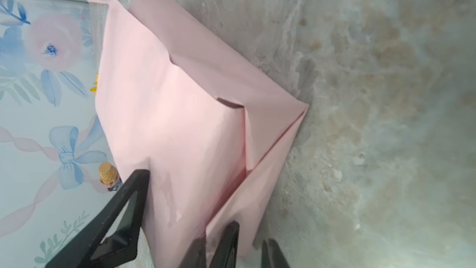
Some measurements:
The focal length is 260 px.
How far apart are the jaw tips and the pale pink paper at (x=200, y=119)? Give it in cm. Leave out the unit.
5.8
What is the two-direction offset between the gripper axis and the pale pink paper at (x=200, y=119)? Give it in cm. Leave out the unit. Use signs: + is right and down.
(-1.5, -2.3)
